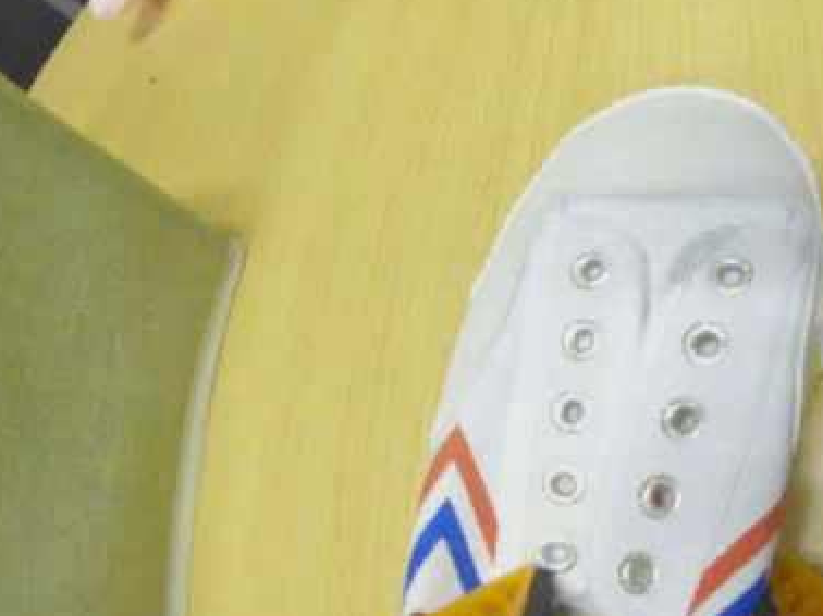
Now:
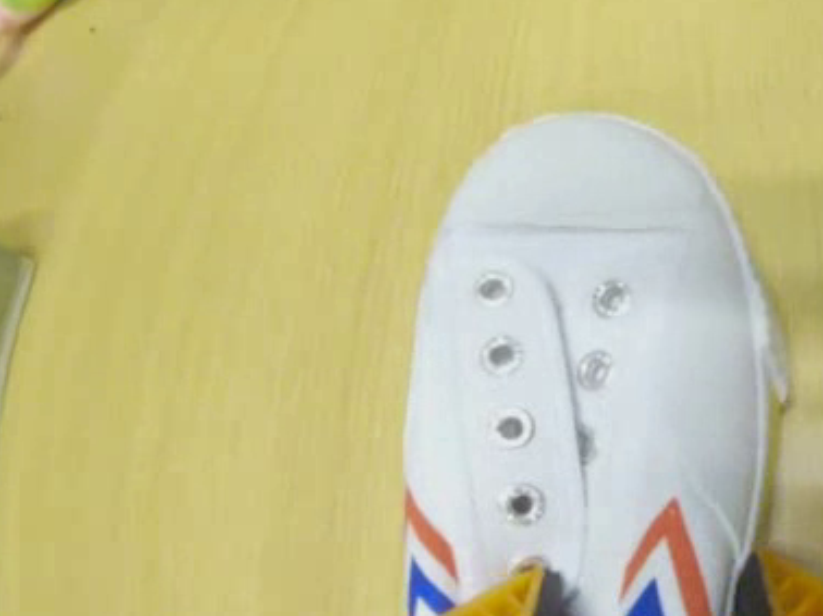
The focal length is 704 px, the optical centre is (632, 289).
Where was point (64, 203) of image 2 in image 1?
[272, 172]
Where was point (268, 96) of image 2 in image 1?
[612, 43]
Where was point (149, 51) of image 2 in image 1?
out of view
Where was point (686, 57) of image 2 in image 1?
out of view
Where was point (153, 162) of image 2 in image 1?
[436, 117]
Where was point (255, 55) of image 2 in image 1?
out of view
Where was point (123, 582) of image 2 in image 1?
out of view
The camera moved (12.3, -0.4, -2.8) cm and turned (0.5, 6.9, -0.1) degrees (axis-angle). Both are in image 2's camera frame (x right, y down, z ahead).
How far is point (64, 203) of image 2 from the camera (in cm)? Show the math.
Same point in image 1: (272, 172)
Lens distortion: too large to triangulate
Estimated depth ~ 28.2 cm
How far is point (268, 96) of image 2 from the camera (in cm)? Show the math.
Same point in image 1: (612, 43)
Lens distortion: too large to triangulate
Estimated depth ~ 26.7 cm
